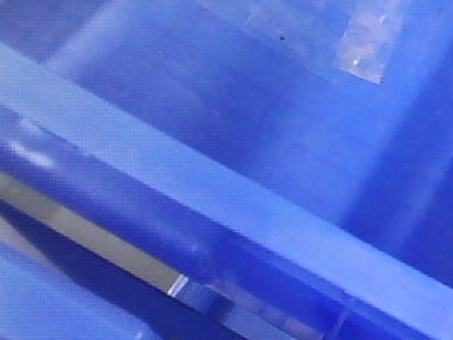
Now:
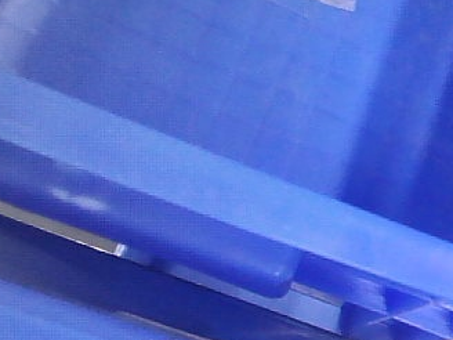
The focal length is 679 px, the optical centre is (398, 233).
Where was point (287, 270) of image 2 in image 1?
[208, 247]
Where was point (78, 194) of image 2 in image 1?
[32, 149]
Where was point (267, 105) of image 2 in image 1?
[281, 153]
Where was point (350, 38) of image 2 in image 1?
[371, 105]
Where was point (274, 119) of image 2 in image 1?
[285, 166]
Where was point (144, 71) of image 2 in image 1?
[177, 110]
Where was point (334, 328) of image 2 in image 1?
out of view
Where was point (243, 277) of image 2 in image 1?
[169, 250]
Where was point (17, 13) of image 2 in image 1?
[79, 50]
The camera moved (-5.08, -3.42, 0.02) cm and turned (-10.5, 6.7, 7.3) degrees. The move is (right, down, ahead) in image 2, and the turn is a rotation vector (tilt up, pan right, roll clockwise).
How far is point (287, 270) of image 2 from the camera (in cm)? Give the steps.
Match in image 1: (208, 247)
Lens distortion: small
With the camera's turn undone = (208, 247) rotated by (10.5, -6.7, -7.3) degrees = (112, 151)
Disparity in x = 112 - 287 = -175 px
Pixels from centre = 112 - 398 = -286 px
Depth = (focal length × move right - pixels from centre × move ahead) / disparity = (679 × (-5.08) - (-286) × 0.02) / (-175) = (-3449.32 - (-5.72)) / (-175) = -3443.6 / (-175) = 19.7 cm
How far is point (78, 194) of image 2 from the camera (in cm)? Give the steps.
Match in image 1: (32, 149)
Lens distortion: small
With the camera's turn undone = (32, 149) rotated by (10.5, -6.7, -7.3) degrees = (-111, 66)
Disparity in x = -111 - 78 = -189 px
Pixels from centre = -111 - 398 = -509 px
Depth = (focal length × move right - pixels from centre × move ahead) / disparity = (679 × (-5.08) - (-509) × 0.02) / (-189) = (-3449.32 - (-10.18)) / (-189) = -3439.14 / (-189) = 18.2 cm
